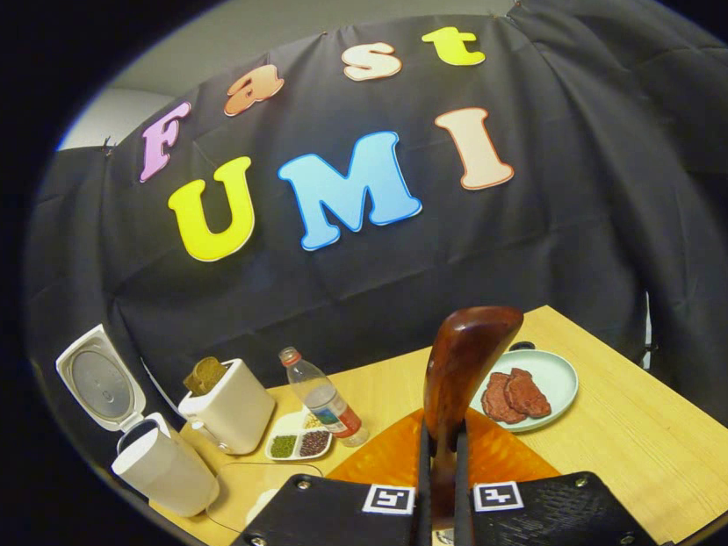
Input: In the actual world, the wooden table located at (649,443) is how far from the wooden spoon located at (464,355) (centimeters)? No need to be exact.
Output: 36cm.
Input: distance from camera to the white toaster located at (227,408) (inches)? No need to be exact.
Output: 18in.
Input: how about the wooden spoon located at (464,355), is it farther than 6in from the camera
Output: No.
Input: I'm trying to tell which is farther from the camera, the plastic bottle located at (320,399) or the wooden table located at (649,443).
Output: The plastic bottle.
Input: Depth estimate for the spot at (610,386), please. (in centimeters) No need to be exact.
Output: 27cm.
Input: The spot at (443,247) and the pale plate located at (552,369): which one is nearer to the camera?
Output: The pale plate located at (552,369).
